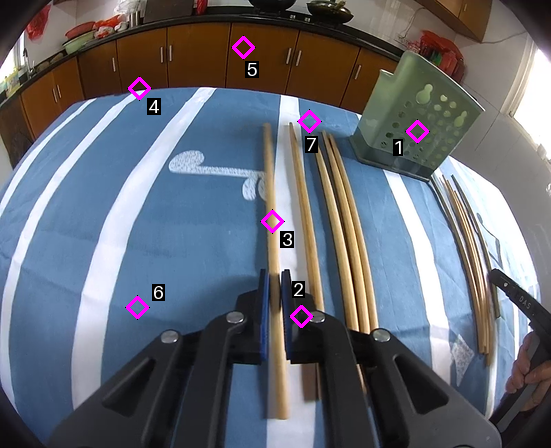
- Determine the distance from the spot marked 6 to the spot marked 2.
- 98mm
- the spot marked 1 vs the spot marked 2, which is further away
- the spot marked 1
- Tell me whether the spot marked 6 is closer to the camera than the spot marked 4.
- yes
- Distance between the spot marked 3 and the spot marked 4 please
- 1511mm
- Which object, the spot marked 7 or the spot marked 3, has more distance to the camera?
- the spot marked 7
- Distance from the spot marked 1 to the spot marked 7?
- 141mm
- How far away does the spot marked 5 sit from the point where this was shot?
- 874mm
